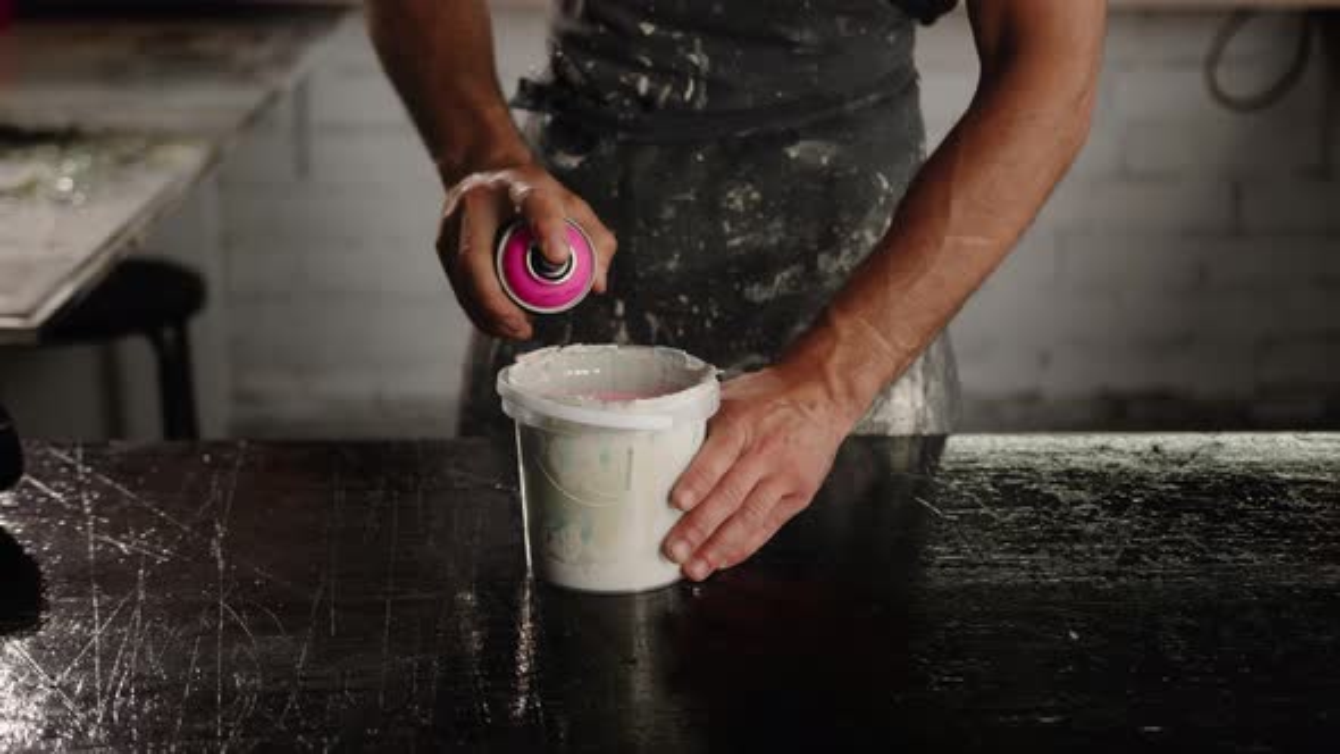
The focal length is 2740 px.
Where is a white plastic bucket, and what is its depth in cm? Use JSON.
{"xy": [605, 457], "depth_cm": 178.3}
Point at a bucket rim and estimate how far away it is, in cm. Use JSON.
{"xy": [627, 409], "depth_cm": 175.7}
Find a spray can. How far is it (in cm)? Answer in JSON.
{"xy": [543, 273], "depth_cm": 189.8}
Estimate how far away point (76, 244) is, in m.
2.605
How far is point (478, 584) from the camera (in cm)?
184.0
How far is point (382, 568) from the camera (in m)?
1.866
